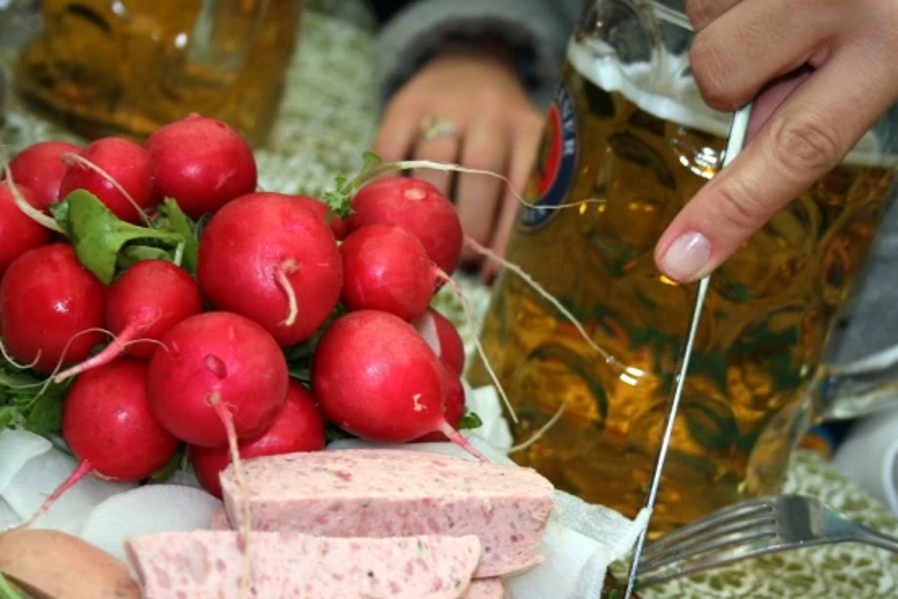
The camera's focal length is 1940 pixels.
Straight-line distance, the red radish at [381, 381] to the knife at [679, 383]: 89 mm.
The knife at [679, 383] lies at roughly 519 mm from the camera.
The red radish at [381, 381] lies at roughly 471 mm from the camera.
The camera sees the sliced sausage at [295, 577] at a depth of 437 mm.
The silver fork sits 535 mm from the camera.
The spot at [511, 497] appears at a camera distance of 461 mm.
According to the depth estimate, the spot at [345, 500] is 447 mm from the camera.
